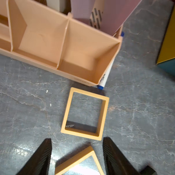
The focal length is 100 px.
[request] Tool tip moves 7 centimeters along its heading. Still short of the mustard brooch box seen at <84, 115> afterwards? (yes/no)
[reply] Yes.
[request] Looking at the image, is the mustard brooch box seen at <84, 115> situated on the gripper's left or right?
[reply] I'd say right.
